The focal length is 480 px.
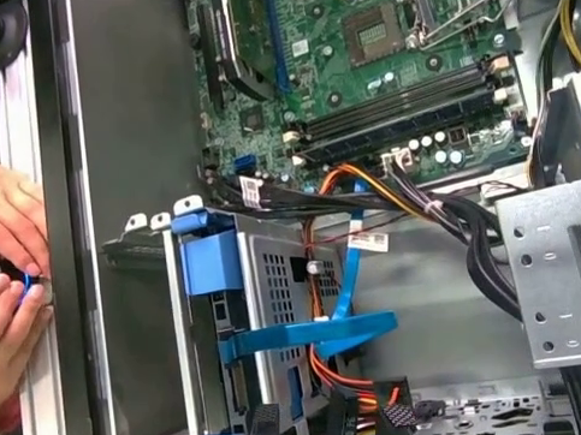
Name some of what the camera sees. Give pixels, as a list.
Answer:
- cables [341, 297]

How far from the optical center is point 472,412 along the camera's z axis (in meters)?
0.279

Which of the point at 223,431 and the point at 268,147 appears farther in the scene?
the point at 268,147

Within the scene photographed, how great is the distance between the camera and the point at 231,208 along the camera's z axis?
1.069 feet

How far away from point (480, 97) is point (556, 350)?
18.6 centimetres

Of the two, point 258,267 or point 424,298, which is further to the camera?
point 424,298

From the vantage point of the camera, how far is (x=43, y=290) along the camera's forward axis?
49.0 cm

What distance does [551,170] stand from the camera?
24.2 centimetres

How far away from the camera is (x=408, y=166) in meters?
0.316

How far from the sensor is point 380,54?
0.355m

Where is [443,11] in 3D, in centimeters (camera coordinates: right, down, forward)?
(10.8, -14.5, 33.9)

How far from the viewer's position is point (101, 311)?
0.243 metres

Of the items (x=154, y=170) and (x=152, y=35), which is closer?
(x=154, y=170)

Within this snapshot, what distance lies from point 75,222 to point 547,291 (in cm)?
22.4

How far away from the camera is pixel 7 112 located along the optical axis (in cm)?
57.6

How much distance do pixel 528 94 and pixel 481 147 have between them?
4.5cm

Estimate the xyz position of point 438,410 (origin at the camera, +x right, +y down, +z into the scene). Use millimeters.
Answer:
(92, 120, 287)

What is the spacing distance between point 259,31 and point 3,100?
0.388 meters
